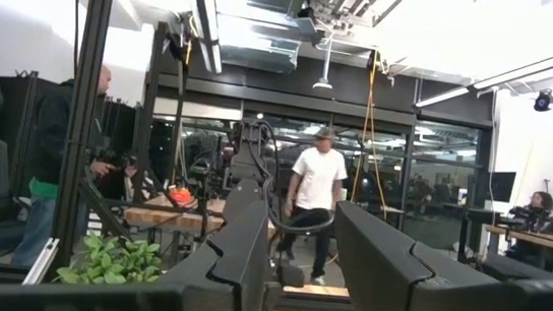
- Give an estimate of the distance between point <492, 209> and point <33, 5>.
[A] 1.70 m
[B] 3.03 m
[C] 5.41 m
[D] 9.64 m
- [C] 5.41 m
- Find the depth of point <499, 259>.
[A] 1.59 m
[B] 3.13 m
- [B] 3.13 m
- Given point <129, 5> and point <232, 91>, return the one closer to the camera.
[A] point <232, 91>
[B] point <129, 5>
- [B] point <129, 5>
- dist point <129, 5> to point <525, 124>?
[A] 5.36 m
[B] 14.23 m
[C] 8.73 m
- [A] 5.36 m
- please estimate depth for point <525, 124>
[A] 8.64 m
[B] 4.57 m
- [B] 4.57 m
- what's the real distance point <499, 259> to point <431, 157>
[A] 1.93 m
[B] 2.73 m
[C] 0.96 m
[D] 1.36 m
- [A] 1.93 m
